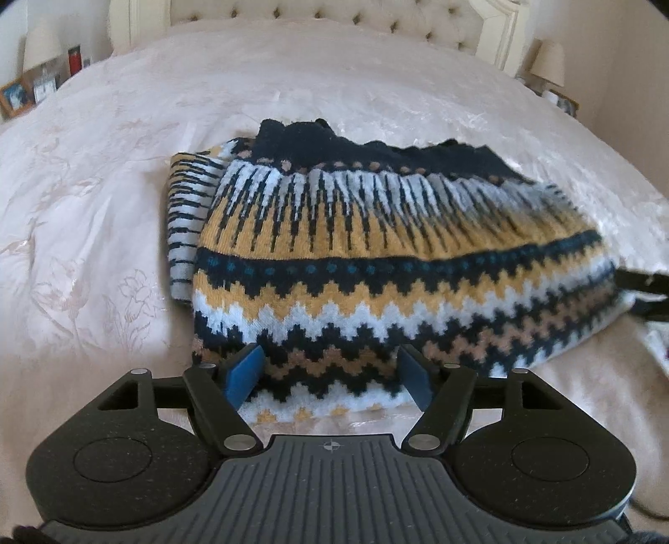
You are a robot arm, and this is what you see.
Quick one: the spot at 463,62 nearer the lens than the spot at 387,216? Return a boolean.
False
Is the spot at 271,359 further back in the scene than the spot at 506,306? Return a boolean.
False
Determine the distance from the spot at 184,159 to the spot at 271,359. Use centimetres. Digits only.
17.9
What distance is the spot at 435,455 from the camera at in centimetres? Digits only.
5.5
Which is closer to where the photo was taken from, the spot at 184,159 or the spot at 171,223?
spot at 171,223
